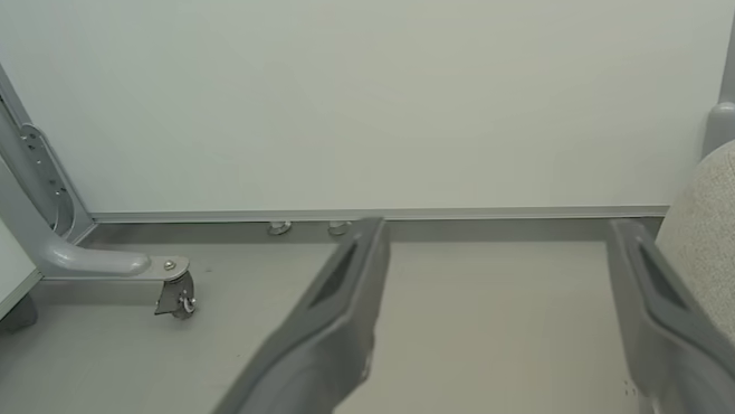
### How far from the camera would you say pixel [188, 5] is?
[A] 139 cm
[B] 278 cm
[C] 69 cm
C

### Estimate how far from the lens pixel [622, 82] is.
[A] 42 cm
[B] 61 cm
B

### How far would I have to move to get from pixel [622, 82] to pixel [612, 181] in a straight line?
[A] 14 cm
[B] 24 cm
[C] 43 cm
A

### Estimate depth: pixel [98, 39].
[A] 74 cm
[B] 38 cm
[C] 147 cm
A

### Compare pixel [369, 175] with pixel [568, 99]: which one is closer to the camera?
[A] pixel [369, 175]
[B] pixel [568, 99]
B

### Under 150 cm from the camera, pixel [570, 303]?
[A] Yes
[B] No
A

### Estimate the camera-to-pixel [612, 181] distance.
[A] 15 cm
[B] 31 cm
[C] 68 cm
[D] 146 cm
C

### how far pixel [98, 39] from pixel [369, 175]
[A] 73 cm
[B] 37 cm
B

